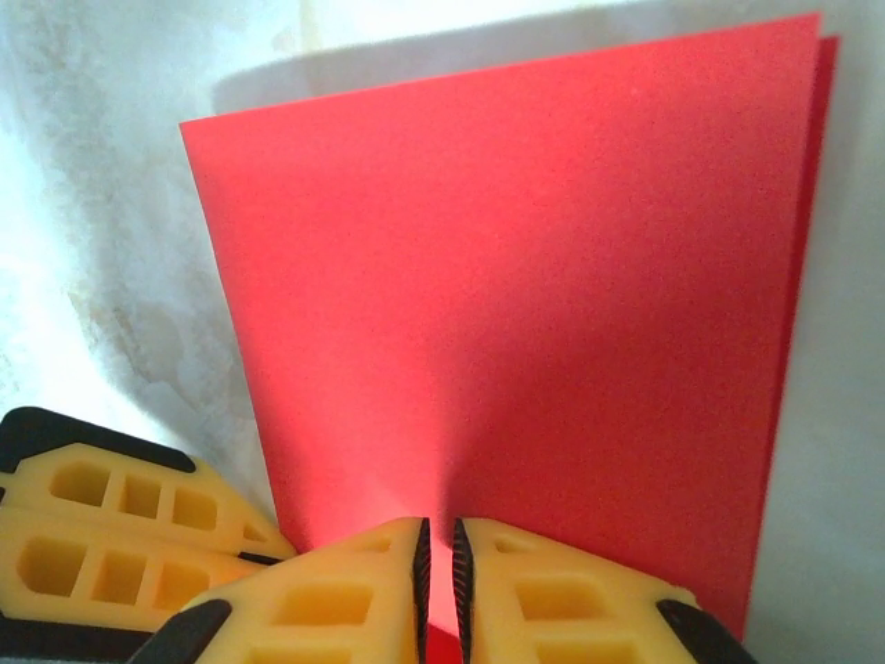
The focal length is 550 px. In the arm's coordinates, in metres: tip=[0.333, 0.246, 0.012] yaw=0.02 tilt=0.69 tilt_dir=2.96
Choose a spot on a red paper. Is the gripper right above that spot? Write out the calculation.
Red paper: pixel (512, 282)
Where the gripper would land: (449, 540)
Gap right in the image ≈ 0.012 m
Gap up in the image ≈ 0.047 m
Image right, in the arm's axes = (cos(yaw), sin(yaw)) = (cos(0.02), sin(0.02)) = (1.000, 0.020)
Image up, in the arm's axes = (-sin(yaw), cos(yaw)) = (-0.020, 1.000)
Move = gap right × image right + gap up × image up = 0.012 × (1.000, 0.020) + 0.047 × (-0.020, 1.000) = (0.011, 0.047) m
New position = tip + move = (0.333, 0.246) + (0.011, 0.047) = (0.344, 0.293) m
Distance to move = √(0.011² + 0.047²) = 0.048 m
Lined up (within 0.02 m)? 0.048 ≥ 0.02, so no
